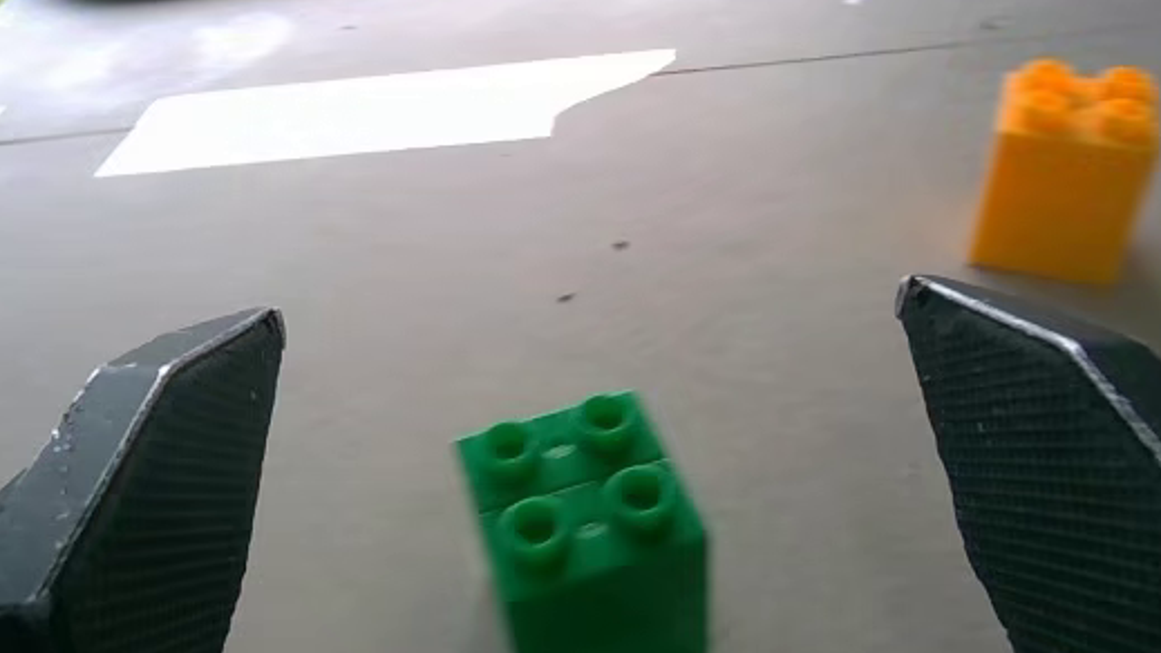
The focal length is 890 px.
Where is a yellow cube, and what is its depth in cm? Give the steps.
Position in the image: (1079, 139)
Opposite edges: (1050, 276), (1089, 79)
Size in the image = √((1089 - 1050)² + (276 - 79)²) = 201 px
Physical size ≈ 4.6 cm
Depth = focal length × physical size / size in the image = 890 × 4.6 / 201 = 20.4 cm
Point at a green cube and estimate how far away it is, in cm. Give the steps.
Position in the image: (596, 542)
Opposite edges: (495, 580), (700, 524)
Size in the image = √((700 - 495)² + (580 - 524)²) = 213 px
Physical size ≈ 2.9 cm
Depth = focal length × physical size / size in the image = 890 × 2.9 / 213 = 12.1 cm
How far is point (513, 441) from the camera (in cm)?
13.4
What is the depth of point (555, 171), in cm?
26.5
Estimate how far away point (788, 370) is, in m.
0.188
